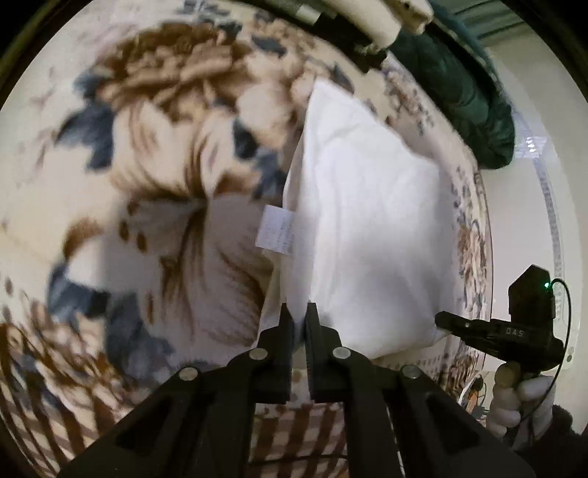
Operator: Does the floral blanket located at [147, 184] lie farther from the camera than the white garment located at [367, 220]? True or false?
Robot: False
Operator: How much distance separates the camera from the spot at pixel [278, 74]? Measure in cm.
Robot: 17.9 centimeters
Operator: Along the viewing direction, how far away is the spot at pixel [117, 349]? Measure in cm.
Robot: 9.0 centimeters
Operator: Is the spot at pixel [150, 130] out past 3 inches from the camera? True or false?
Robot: True
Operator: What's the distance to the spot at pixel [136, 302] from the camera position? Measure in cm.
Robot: 10.4 centimeters
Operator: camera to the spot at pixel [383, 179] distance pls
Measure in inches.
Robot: 8.9 inches
